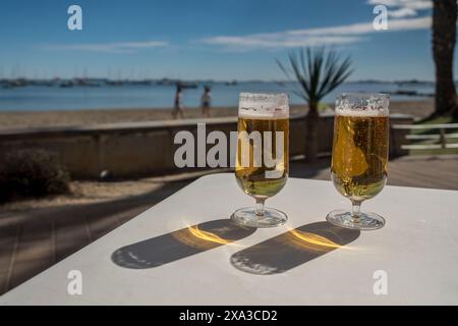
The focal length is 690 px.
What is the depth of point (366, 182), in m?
0.81
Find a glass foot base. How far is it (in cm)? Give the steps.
Position in the image: (355, 223)
Edges: (326, 217), (384, 223)
Span in the image = √((384 - 326)² + (223 - 217)²) = 58 px
Physical span ≈ 7.2 cm
Depth = focal length · physical span / span in the image = 690 · 7.2 / 58 = 85.7 cm
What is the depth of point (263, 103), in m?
0.81
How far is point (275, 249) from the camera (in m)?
0.75
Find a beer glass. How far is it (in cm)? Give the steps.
Position in the image: (359, 156)
Edges: (355, 228), (363, 94)
Span in the image = √((363 - 355)² + (228 - 94)²) = 134 px
Physical span ≈ 15.8 cm
Depth = focal length · physical span / span in the image = 690 · 15.8 / 134 = 81.4 cm
